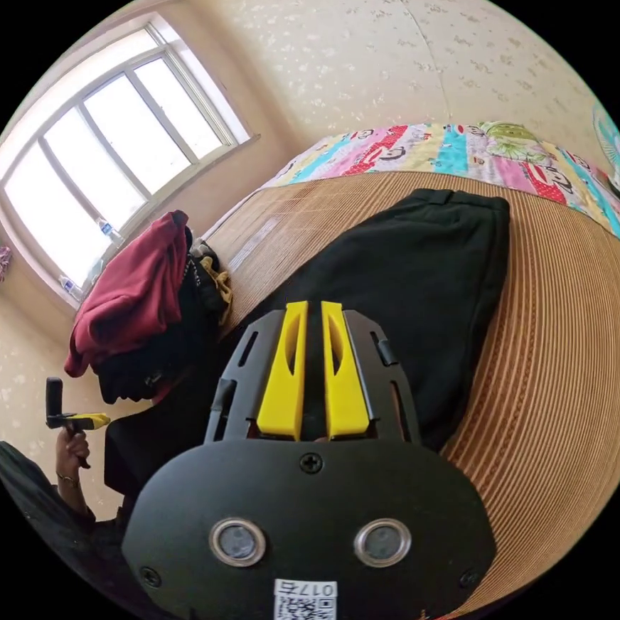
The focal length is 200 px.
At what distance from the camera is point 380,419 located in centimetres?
6.0

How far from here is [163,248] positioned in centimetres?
29.3

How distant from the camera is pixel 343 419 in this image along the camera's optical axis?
0.061 meters

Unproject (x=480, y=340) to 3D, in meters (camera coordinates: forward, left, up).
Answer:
(0.192, -0.211, -0.037)

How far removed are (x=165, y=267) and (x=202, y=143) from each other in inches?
61.24

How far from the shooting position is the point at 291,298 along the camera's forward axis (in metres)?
0.362

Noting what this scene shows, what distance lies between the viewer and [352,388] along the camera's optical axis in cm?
7.0

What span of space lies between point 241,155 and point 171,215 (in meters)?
1.398

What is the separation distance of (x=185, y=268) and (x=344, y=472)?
17.22 inches

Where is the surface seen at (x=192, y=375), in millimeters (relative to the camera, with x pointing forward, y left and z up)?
(336, 226, -124)

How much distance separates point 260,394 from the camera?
68 mm

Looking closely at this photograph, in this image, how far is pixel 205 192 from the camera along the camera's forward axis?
3.887 feet

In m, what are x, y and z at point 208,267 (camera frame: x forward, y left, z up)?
(0.467, 0.258, 0.107)

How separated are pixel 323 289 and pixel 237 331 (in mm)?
184

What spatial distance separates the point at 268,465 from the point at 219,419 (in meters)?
0.027

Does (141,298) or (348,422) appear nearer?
(348,422)

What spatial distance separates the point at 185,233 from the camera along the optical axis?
371mm

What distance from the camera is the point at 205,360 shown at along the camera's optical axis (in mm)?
344

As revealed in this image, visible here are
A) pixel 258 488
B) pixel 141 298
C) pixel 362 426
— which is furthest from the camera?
pixel 141 298

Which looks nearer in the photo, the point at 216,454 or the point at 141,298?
the point at 216,454

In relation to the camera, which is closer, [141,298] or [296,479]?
[296,479]

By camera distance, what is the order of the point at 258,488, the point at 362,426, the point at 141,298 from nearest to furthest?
1. the point at 258,488
2. the point at 362,426
3. the point at 141,298

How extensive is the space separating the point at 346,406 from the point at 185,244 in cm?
41.6
